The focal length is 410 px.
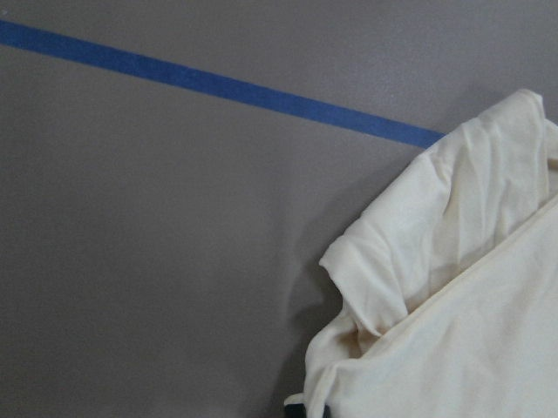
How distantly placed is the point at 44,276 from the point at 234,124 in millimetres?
96

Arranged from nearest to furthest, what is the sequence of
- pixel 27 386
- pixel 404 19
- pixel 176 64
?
pixel 27 386 → pixel 176 64 → pixel 404 19

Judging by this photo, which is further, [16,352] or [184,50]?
[184,50]

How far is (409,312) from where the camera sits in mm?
173

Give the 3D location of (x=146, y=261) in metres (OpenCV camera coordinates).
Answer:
(-0.052, 0.020, 0.160)

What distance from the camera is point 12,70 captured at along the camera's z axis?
158 millimetres

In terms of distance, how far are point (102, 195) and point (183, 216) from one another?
3.2cm

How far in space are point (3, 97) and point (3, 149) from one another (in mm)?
21

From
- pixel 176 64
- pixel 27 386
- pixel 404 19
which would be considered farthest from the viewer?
pixel 404 19

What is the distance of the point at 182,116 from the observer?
171 mm

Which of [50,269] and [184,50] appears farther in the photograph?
[184,50]

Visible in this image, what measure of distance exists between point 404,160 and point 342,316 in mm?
79

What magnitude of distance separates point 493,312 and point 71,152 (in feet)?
0.630

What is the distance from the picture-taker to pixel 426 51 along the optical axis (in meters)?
0.203

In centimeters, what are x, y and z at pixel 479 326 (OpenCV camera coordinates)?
(8.9, 5.1, 18.0)

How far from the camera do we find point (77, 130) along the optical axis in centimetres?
16.1

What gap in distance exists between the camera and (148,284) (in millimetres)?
159

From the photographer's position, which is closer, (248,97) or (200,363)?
(200,363)

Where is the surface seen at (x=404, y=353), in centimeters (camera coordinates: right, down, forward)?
(5.0, 5.7, 16.4)

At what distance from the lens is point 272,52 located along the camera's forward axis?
7.30 inches

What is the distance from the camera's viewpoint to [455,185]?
18.5 cm

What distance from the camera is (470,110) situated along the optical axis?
0.668ft
